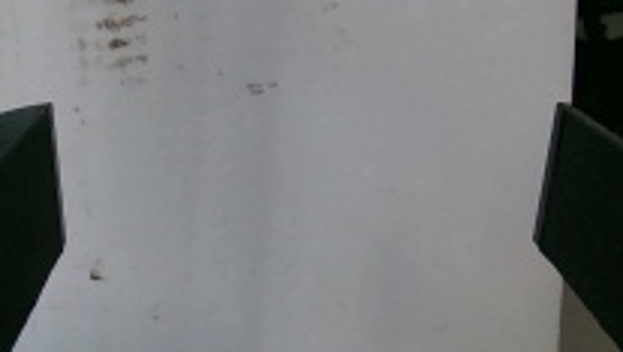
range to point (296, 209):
36.3 cm
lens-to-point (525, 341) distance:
37.1 cm
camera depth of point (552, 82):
34.5 cm
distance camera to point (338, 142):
35.5 cm
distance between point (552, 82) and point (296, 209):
14.8 cm
